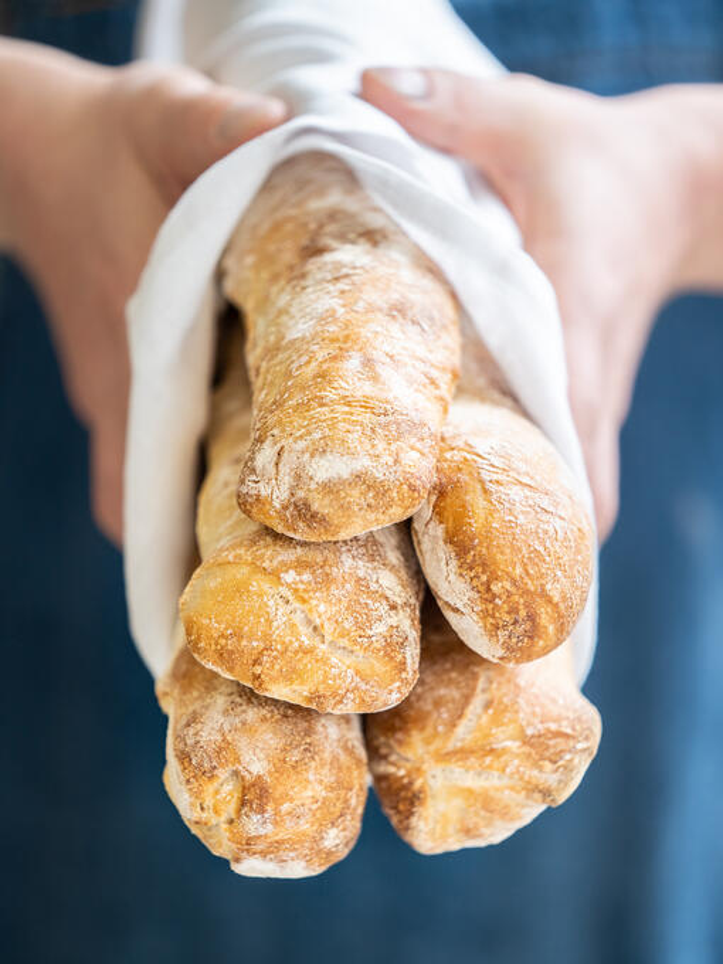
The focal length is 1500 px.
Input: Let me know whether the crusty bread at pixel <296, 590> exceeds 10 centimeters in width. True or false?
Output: False
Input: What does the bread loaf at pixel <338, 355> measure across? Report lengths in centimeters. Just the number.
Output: 5.7
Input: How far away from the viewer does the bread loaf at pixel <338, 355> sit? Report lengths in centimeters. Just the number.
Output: 39.8
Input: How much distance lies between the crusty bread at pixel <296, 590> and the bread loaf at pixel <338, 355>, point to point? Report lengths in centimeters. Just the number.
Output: 6.4
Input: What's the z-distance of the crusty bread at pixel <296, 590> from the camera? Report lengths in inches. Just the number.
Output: 15.2
